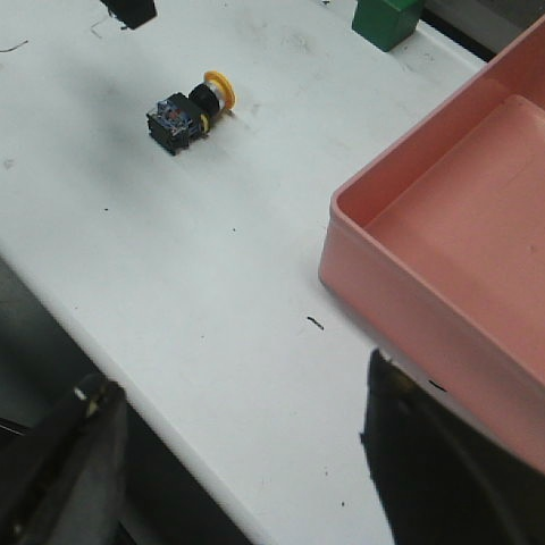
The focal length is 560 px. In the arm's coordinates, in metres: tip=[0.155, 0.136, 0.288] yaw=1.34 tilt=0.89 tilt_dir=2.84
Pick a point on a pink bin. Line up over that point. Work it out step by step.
Pink bin: at (485, 239)
Going straight down, the gripper lands at: (209, 533)
Gap right in the image ≈ 0.228 m
Gap up in the image ≈ 0.220 m
Image right, in the arm's axes = (cos(yaw), sin(yaw)) = (cos(1.34), sin(1.34)) = (0.229, 0.973)
Image up, in the arm's axes = (-sin(yaw), cos(yaw)) = (-0.973, 0.229)
Move = gap right * image right + gap up * image up = 0.228 * (0.229, 0.973) + 0.220 * (-0.973, 0.229) = (-0.162, 0.272) m
Target = tip + move = (0.155, 0.136) + (-0.162, 0.272) = (-0.007, 0.408) m
Length of the move = sqrt((-0.162)^2 + 0.272^2) = 0.317 m
Lined up before moving (within 0.02 m)? 0.317 >= 0.02, so no
